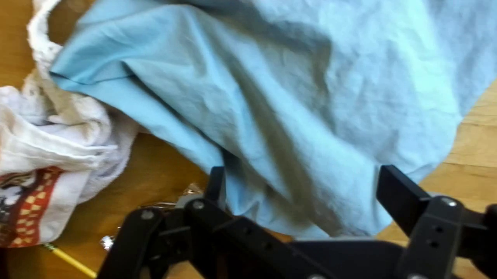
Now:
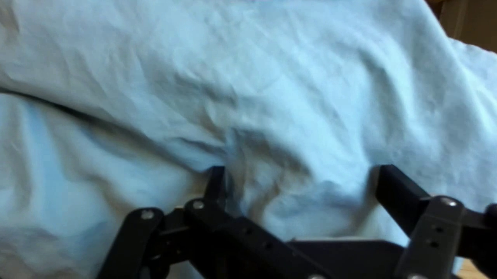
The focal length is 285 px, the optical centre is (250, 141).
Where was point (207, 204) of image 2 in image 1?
on the gripper
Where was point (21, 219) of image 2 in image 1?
[201, 80]
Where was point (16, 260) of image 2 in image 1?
[200, 105]
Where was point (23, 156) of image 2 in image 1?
[193, 43]
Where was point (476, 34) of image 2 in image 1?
out of view
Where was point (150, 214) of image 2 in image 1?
on the gripper
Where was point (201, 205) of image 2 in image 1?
on the gripper
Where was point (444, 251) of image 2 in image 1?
on the gripper
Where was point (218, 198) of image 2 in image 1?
on the gripper
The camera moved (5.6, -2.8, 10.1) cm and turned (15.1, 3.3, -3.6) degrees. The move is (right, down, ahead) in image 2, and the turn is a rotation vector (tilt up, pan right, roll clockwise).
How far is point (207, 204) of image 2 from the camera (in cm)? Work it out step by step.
Match in image 1: it moves with the camera, so can't triangulate
Depth by eye ≈ 11.6 cm
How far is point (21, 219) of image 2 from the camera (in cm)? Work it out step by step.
Match in image 1: (201, 80)
Lens distortion: small
Corrected for the turn = (201, 80) rotated by (-15.1, -3.3, 3.6) degrees = (187, 152)
Disparity in x = 187 - 21 = 166 px
Pixels from centre = 187 - 250 = -63 px
Depth = (focal length · move right - pixels from centre · move ahead) / disparity = (285 · 5.6 - (-63) · 10.1) / 166 = (1596 - (-636.3)) / 166 = 2232.3 / 166 = 13.4 cm
